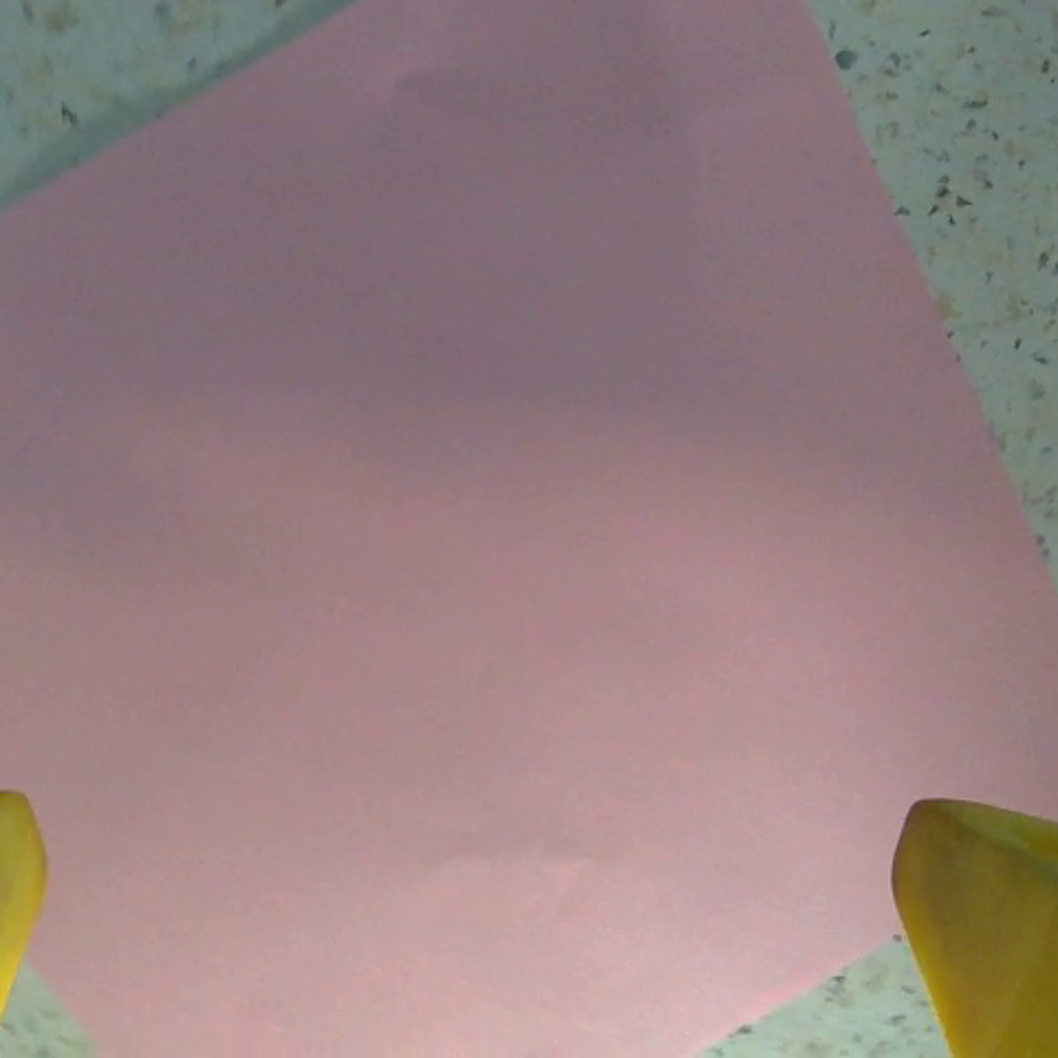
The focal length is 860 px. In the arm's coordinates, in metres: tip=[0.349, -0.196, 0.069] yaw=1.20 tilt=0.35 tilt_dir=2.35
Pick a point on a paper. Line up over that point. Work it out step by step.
Paper: pixel (439, 505)
Going straight down, the gripper lands at: (416, 673)
Gap right in the image ≈ 0.004 m
Gap up in the image ≈ 0.029 m
Image right, in the arm's axes = (cos(yaw), sin(yaw)) = (cos(1.20), sin(1.20)) = (0.362, 0.932)
Image up, in the arm's axes = (-sin(yaw), cos(yaw)) = (-0.932, 0.362)
Move = gap right × image right + gap up × image up = 0.004 × (0.362, 0.932) + 0.029 × (-0.932, 0.362) = (-0.026, 0.014) m
Target = tip + move = (0.349, -0.196) + (-0.026, 0.014) = (0.323, -0.182) m
Length of the move = √((-0.026)² + 0.014²) = 0.030 m
Lined up before the move (within 0.02 m)? 0.030 ≥ 0.02, so no
